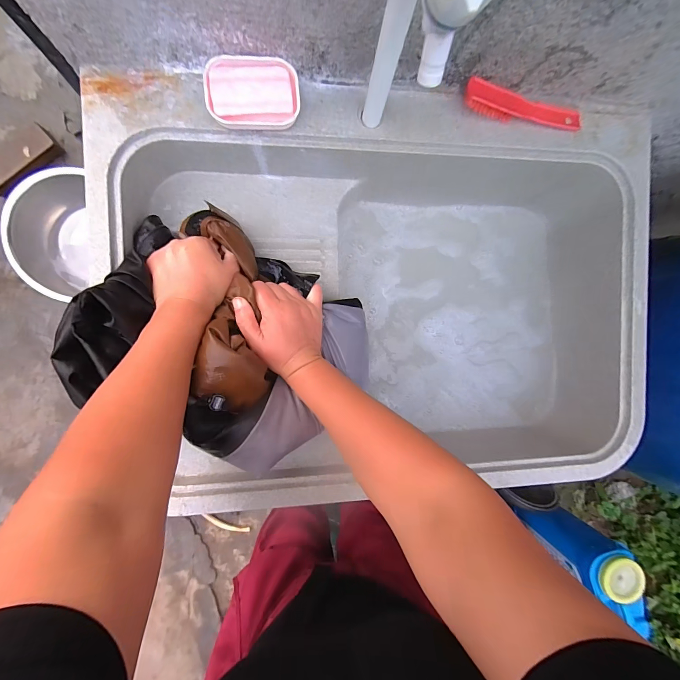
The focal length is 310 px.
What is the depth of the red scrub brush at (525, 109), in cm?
42.9
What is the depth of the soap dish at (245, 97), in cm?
38.6
